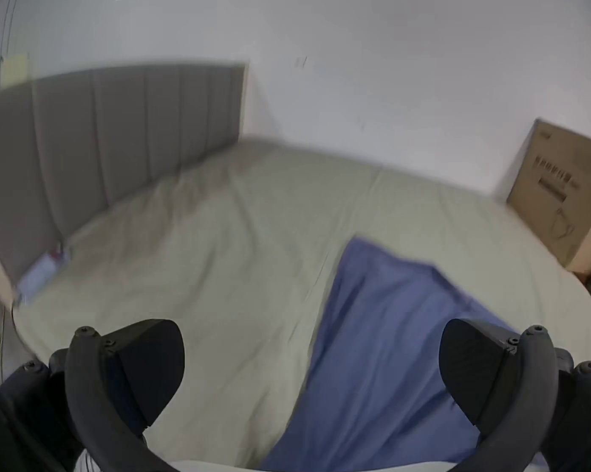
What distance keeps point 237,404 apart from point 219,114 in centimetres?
96.7

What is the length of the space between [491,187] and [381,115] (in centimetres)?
72.5

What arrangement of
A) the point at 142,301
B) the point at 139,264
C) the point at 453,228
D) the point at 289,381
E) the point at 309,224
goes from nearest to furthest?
the point at 289,381
the point at 142,301
the point at 139,264
the point at 309,224
the point at 453,228

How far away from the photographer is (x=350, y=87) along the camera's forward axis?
920 mm

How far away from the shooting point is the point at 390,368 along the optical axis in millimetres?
304

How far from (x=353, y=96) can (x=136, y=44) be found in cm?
137.8

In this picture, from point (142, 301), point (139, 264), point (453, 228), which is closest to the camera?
point (142, 301)

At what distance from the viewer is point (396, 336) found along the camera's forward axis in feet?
1.143

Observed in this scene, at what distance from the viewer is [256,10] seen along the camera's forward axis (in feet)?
2.562

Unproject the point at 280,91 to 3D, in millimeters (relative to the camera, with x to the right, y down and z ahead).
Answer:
(-81, -683, 1003)

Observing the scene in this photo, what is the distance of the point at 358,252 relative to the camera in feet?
1.668

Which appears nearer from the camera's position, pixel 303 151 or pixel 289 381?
pixel 289 381

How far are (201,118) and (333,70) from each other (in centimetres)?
61.8

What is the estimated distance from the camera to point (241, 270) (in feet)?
1.411

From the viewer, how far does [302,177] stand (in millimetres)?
799

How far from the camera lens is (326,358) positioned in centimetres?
31.3

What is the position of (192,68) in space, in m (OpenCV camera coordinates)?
(-0.352, -0.532, 0.612)

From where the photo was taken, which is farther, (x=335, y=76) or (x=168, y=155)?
(x=335, y=76)

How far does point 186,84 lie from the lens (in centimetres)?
61.9

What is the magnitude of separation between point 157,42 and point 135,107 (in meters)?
0.980

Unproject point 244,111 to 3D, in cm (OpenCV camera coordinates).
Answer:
(-27.1, -62.3, 109.5)

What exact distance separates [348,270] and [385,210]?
30.6 cm

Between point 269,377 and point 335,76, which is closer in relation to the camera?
point 269,377
